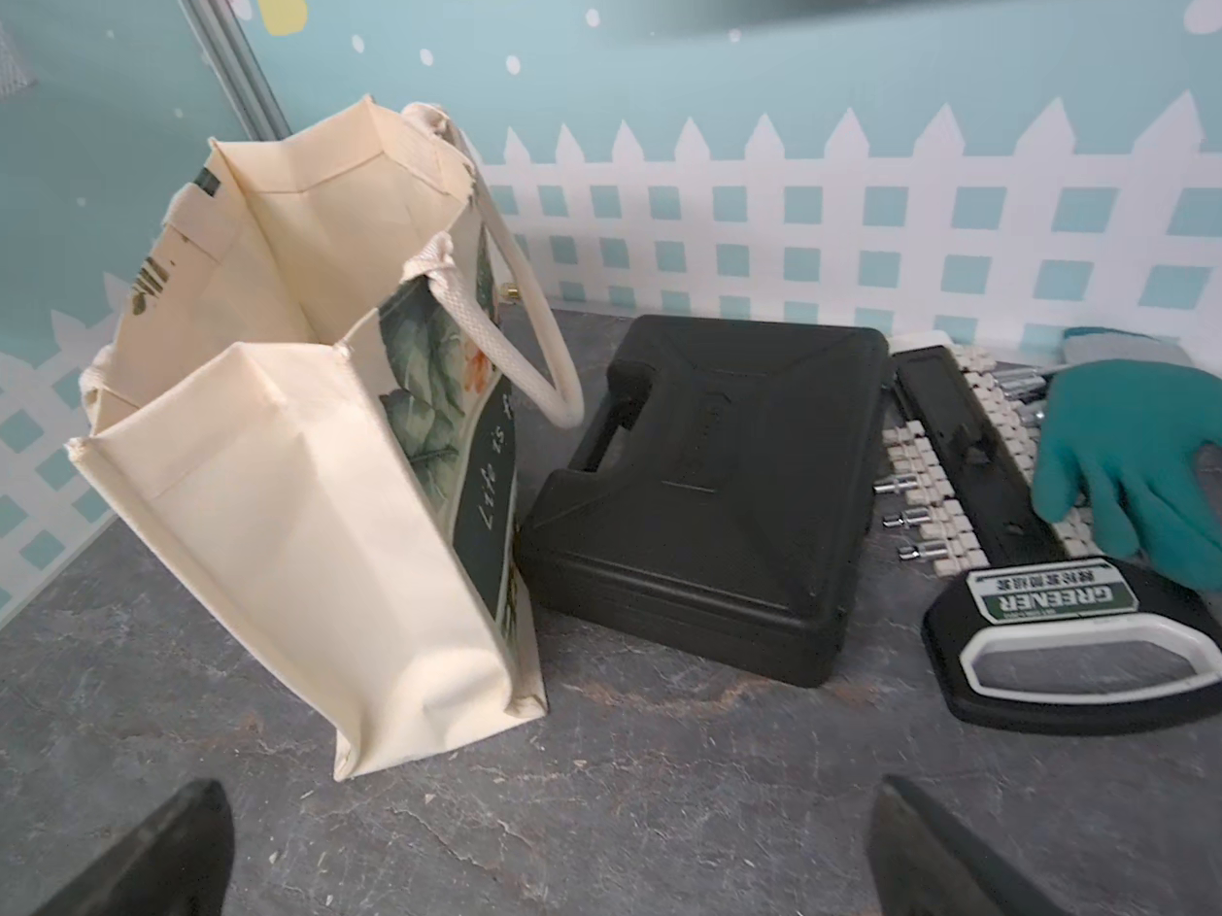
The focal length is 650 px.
> Ignore everything else; how wide is the black case? Tell me briefly.
Around 192 mm, I'd say.
> How much distance separates the camera from the green glove? Tell me briefly.
392 mm from the camera.
> Which is nearer to the camera, would you say: the canvas bag or the black case? Tell me briefly.
It looks like the canvas bag is nearer.
